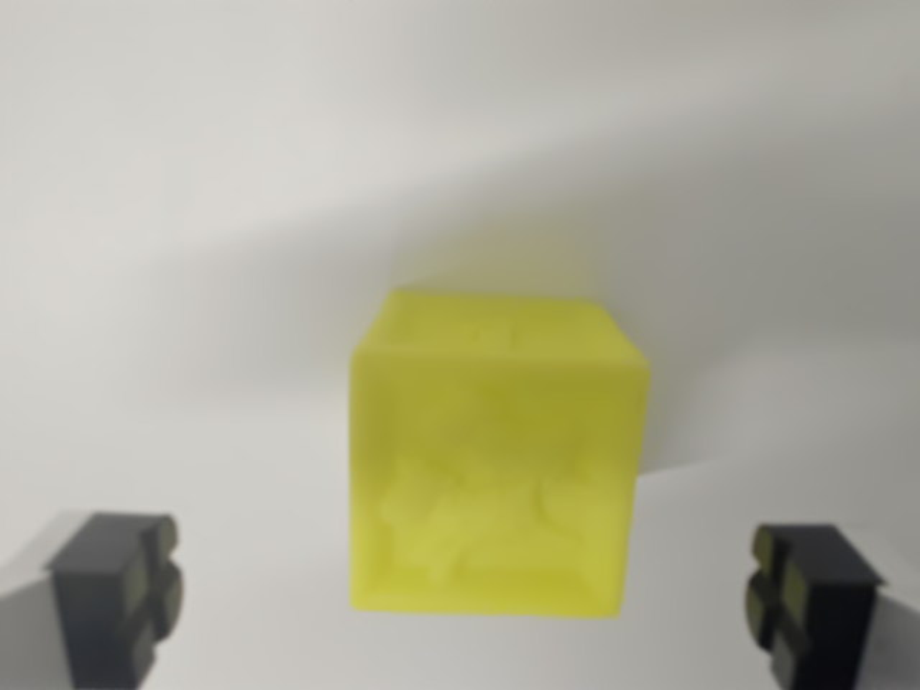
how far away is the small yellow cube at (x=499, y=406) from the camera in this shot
13.5 centimetres

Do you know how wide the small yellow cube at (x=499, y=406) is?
5.4 centimetres

